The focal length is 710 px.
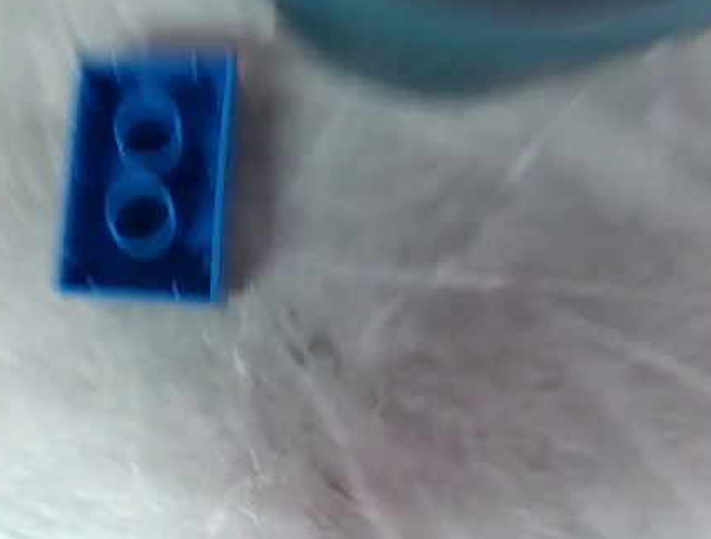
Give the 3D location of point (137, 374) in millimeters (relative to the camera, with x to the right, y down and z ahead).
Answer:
(-47, 23, 146)

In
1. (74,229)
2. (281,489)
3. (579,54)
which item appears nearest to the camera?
(579,54)

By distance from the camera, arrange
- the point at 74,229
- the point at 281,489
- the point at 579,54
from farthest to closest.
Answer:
1. the point at 281,489
2. the point at 74,229
3. the point at 579,54

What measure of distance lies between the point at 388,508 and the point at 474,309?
0.047m

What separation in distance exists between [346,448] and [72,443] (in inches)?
2.38

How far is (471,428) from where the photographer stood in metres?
0.150

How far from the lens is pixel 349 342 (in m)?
0.150

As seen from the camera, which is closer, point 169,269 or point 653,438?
point 169,269

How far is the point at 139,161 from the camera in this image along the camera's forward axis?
130 millimetres

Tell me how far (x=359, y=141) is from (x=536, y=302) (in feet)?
0.173

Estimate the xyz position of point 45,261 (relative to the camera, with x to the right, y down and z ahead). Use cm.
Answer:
(-6.8, -0.2, 14.7)

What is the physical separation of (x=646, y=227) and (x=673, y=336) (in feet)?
0.086

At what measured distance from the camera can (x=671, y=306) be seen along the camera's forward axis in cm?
15.6

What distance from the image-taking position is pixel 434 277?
15.2 cm

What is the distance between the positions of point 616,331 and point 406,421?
53 millimetres

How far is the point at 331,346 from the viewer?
0.150 m

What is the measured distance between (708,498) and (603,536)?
0.031 m

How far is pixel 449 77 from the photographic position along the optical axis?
0.127 meters

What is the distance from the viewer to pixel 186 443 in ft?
0.479

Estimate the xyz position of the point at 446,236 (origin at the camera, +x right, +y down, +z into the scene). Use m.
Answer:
(0.020, -0.007, 0.153)

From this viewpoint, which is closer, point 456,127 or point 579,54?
point 579,54

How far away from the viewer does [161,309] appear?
148mm

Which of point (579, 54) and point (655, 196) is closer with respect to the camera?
point (579, 54)
